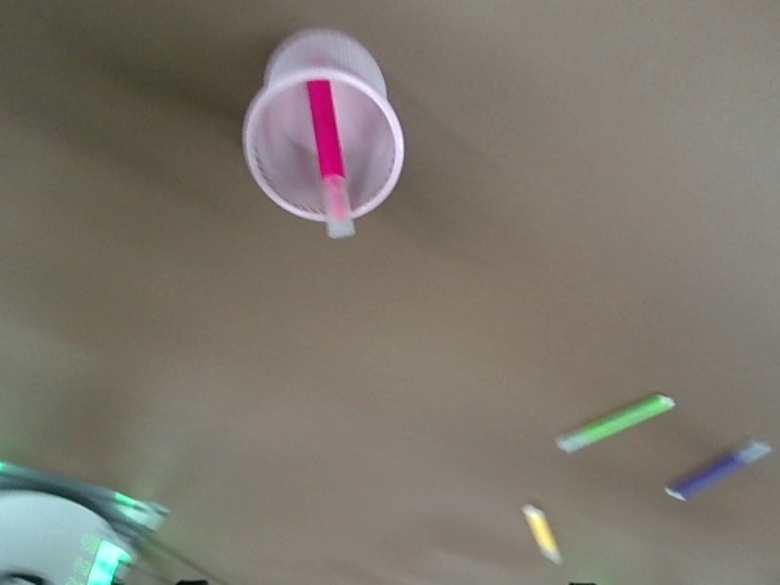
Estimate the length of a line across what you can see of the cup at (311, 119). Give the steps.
Actual size ~ 9.0 cm
Endpoints: (259, 89), (399, 171)
Size in the image = sqrt((399 - 259)**2 + (171 - 89)**2) = 162 px
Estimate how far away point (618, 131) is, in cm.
46.2
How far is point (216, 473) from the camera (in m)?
0.666
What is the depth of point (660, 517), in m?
0.858
